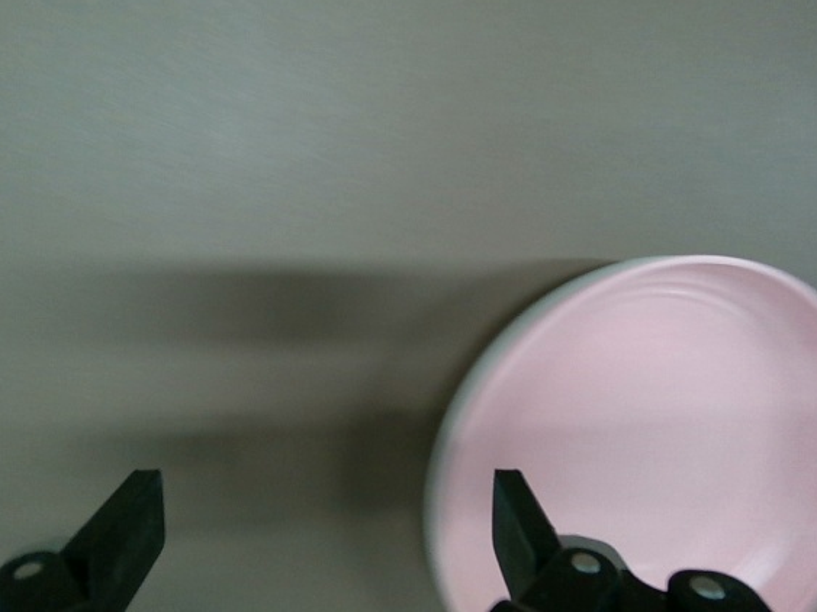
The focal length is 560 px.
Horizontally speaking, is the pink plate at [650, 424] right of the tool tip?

yes

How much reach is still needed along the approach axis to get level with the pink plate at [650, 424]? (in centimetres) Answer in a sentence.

In the pointing direction, the distance still to close between the jaws and the pink plate at [650, 424] is 8.1 centimetres.

